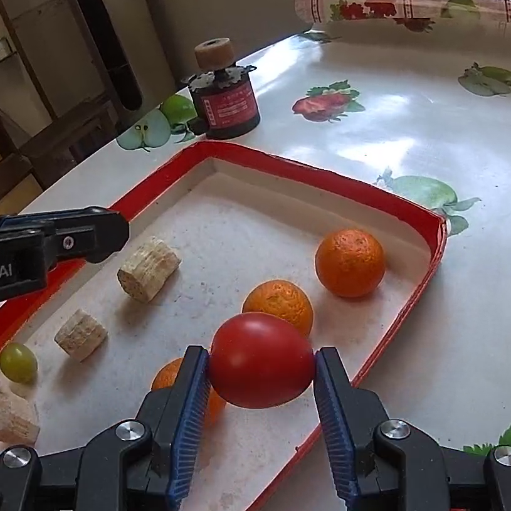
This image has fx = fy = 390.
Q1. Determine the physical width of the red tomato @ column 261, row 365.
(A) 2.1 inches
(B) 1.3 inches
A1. B

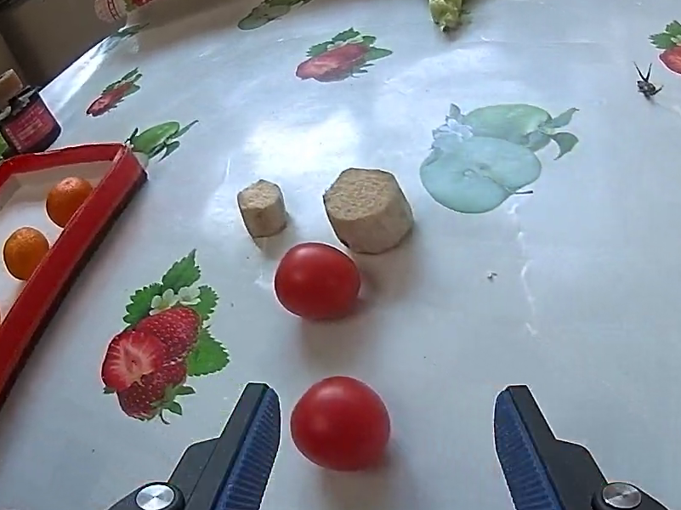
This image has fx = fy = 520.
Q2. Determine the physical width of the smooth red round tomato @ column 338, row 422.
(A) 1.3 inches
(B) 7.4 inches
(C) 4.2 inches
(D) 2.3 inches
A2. A

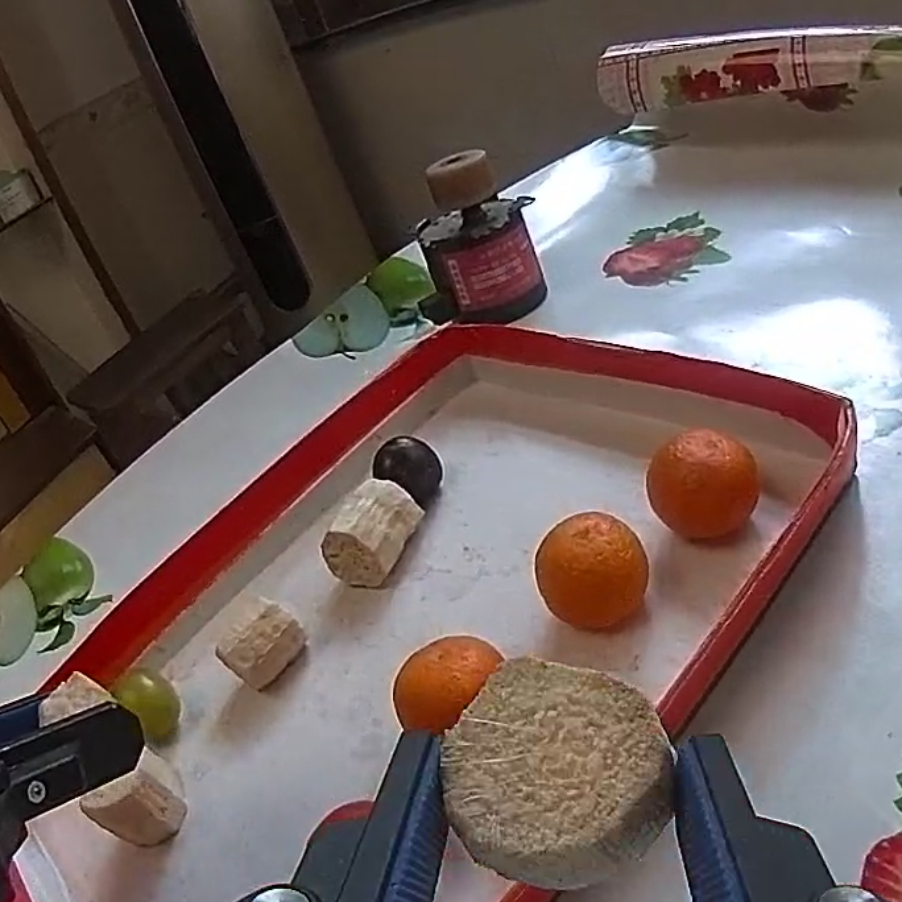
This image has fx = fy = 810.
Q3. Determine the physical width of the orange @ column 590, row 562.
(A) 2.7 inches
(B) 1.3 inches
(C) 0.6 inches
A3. B

